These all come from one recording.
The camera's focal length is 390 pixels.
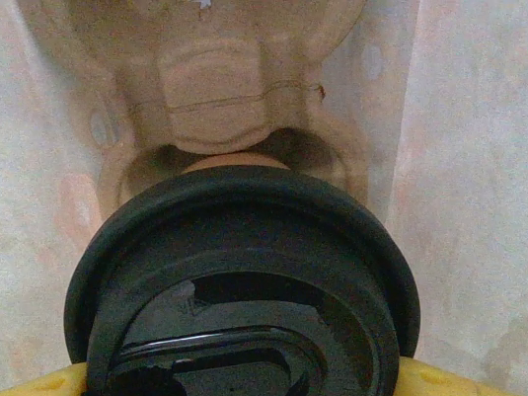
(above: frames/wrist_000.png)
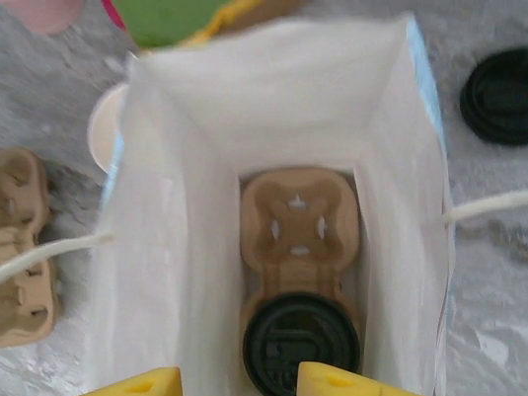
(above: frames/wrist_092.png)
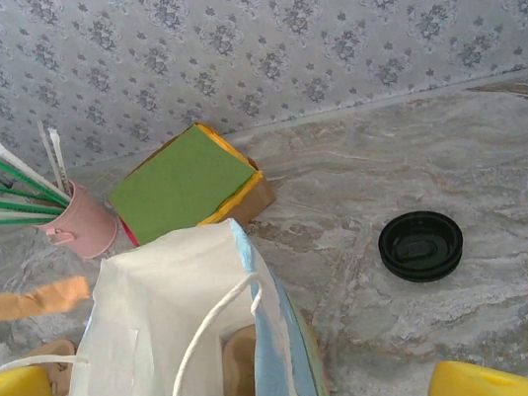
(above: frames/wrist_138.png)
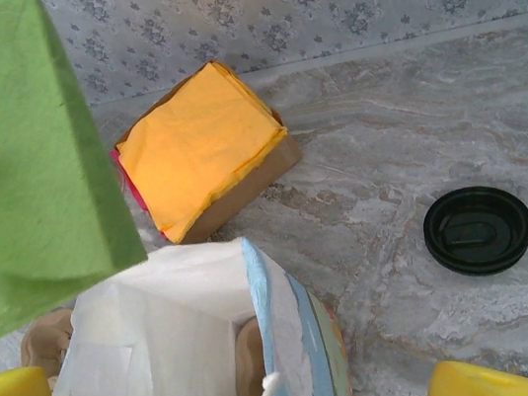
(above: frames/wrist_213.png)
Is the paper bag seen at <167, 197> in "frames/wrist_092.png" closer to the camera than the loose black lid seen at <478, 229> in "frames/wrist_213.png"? Yes
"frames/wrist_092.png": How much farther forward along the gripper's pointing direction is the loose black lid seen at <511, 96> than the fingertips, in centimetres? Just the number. 30.6
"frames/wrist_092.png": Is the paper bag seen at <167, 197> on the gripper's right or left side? left
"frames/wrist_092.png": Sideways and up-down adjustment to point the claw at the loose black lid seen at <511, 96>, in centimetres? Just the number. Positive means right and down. [25.6, -3.9]
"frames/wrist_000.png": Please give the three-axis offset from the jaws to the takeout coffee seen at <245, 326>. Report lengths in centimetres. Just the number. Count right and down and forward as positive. [0.1, -2.1, -0.5]
